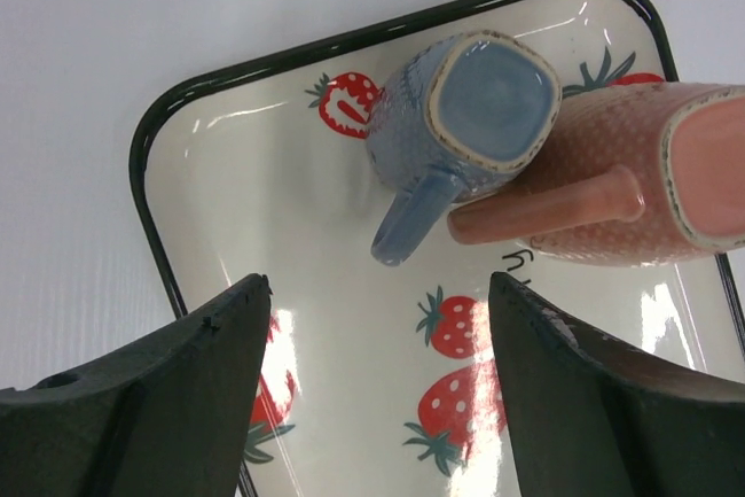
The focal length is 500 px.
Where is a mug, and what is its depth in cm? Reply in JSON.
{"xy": [664, 180], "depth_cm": 15.1}
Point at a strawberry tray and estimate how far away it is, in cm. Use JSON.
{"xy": [263, 201], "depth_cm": 23.5}
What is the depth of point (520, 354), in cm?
11.1
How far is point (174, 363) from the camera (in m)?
0.082
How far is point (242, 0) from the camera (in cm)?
23.2
